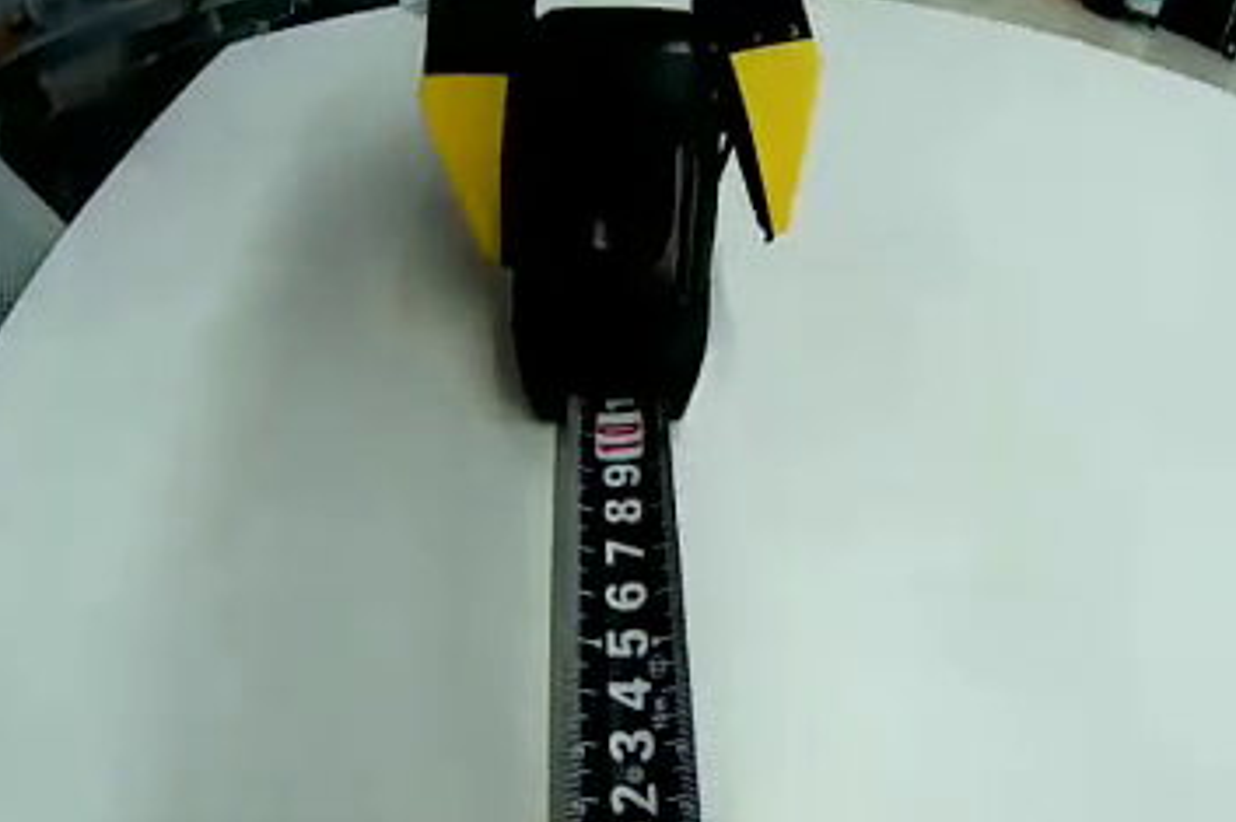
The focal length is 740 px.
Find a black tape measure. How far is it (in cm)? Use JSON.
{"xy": [628, 806], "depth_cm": 12.0}
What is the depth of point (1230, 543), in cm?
16.7
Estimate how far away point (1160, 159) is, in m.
0.300
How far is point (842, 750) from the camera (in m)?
0.140
